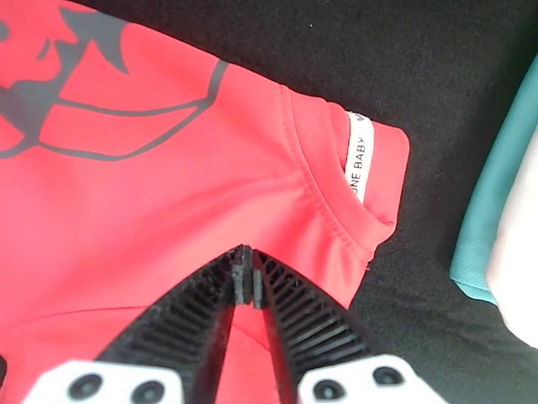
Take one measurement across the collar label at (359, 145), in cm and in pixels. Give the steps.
Actual size ≈ 3.7 cm
Edge pixels: (356, 197), (361, 114)
Size in the image = √((361 - 356)² + (197 - 114)²) = 83 px
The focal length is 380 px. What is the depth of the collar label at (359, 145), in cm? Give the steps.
Depth = focal length · actual size / size in the image = 380 · 3.7 / 83 = 16.9 cm
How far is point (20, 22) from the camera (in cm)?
15.7
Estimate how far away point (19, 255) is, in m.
0.166
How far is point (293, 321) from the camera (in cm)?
9.5
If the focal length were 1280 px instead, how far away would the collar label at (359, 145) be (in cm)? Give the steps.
Depth = focal length · actual size / size in the image = 1280 · 3.7 / 83 = 57.1 cm
